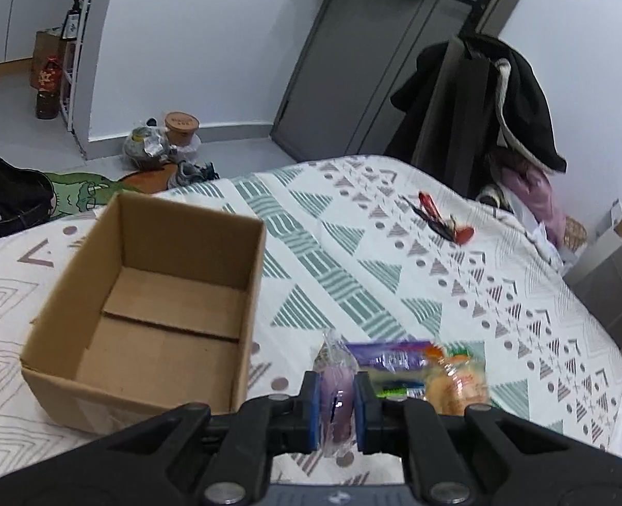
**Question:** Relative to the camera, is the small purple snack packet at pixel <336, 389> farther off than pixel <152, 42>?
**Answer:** No

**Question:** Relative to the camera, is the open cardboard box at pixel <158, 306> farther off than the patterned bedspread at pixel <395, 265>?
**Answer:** No

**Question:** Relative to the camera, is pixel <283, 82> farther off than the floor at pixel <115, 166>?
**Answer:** Yes

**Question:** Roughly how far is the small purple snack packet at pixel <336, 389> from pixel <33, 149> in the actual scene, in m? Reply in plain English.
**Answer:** A string stretched from the small purple snack packet at pixel <336, 389> to pixel <33, 149> would measure 1.604m.

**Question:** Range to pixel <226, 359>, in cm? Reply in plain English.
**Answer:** In this image, the depth of pixel <226, 359> is roughly 34.4cm.

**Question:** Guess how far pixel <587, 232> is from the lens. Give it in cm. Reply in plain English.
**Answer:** The estimated depth of pixel <587, 232> from the camera is 97.7cm.

